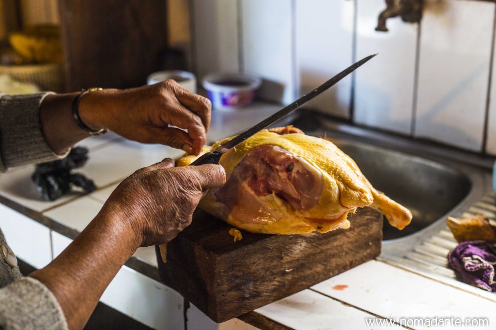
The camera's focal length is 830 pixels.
[request] Guess how far the large knife is from the lens. Measure in metres. A rough figure will do.
[reply] About 1.0 meters.
[request] From this vantage point, how far off is the white plastic cup at x=176, y=76? Measure in metres. A rough figure will do.
[reply] About 1.7 meters.
[request] Estimate depth: the plastic container at x=230, y=89. Measure in metres. A rough figure will do.
[reply] About 1.7 meters.
[request] Compute the depth of the wooden cutting block at x=261, y=263 in camera coordinates. Measure in metres. A rough figure will do.
[reply] About 1.1 meters.
[request] Along the viewing direction, how far away is the sink basin? Measure in metres. A rough figure will do.
[reply] About 1.5 meters.
[request] For this image, determine the depth of the spot at x=188, y=172. Measure in metres. A rough figure will do.
[reply] About 1.0 meters.
[request] The wooden cutting block at x=261, y=263 to the sink basin at x=410, y=183, how far? Measure in metres. A rough figure will do.
[reply] About 0.5 meters.
[request] please estimate depth for the spot at x=35, y=43
Measure in metres. A rough figure will do.
[reply] About 1.9 meters.
